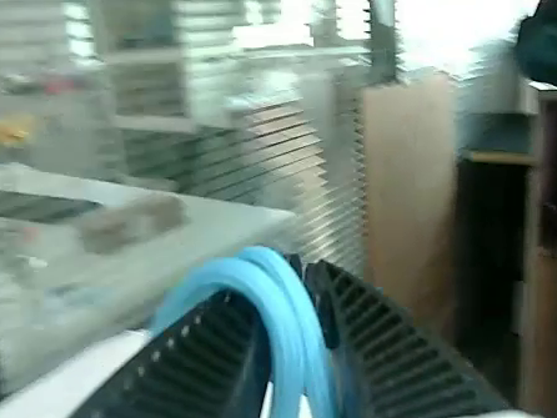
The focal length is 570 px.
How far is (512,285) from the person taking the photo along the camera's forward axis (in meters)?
1.620

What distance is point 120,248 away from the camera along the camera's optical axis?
2.463 feet

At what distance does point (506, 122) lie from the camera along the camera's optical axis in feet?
5.364

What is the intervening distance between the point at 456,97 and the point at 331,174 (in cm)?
51.6

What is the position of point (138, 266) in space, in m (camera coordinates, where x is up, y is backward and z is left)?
(-0.076, -0.773, 0.186)

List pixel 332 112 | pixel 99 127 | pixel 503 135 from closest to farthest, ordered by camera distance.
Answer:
pixel 99 127 < pixel 332 112 < pixel 503 135

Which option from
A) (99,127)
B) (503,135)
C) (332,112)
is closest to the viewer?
(99,127)

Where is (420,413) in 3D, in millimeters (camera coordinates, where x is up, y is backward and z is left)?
(-30, -83, -21)

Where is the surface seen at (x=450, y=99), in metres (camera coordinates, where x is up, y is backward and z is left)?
(0.257, -1.290, -0.402)

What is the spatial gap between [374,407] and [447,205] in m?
1.314

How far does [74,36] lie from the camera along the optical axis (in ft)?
2.145

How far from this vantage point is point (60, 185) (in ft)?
2.225

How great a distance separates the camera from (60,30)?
64.1 centimetres

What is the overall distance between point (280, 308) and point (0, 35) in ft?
1.954

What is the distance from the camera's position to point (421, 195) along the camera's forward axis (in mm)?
1233

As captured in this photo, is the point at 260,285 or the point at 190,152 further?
the point at 190,152

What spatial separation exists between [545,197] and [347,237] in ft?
1.219

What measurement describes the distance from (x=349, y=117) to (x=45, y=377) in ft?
2.175

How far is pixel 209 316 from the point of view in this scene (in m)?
0.111

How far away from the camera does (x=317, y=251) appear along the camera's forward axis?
41.12 inches

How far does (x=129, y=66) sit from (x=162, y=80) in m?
0.052

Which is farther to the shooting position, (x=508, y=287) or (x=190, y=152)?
(x=508, y=287)

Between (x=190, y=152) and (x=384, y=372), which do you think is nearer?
(x=384, y=372)
